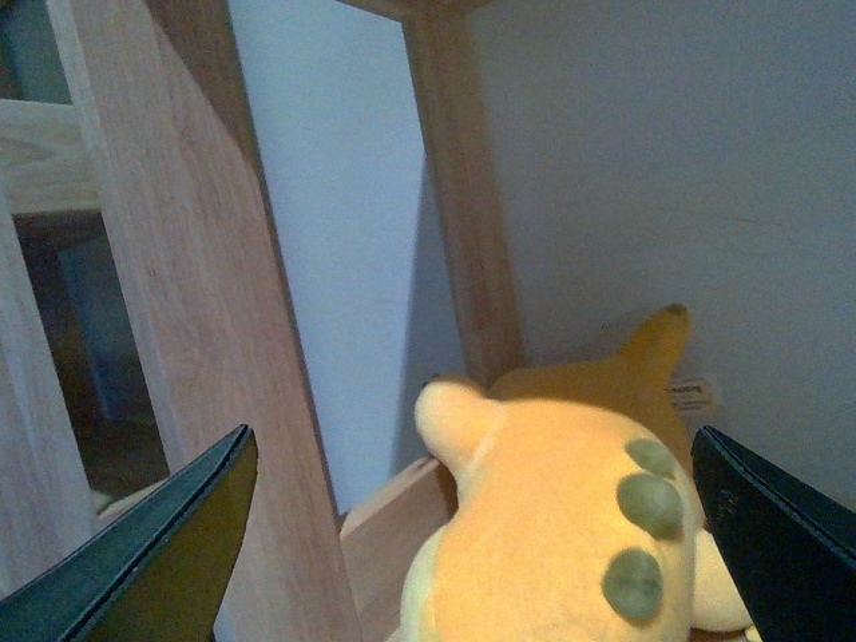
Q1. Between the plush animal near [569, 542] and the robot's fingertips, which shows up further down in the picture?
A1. the plush animal near [569, 542]

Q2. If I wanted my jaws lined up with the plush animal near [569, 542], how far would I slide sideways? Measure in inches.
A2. 1.5 in right

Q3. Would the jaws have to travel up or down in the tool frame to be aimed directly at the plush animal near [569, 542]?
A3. down

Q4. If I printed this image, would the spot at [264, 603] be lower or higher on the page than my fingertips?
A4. lower

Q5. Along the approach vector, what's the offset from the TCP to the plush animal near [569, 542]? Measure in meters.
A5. 0.042 m

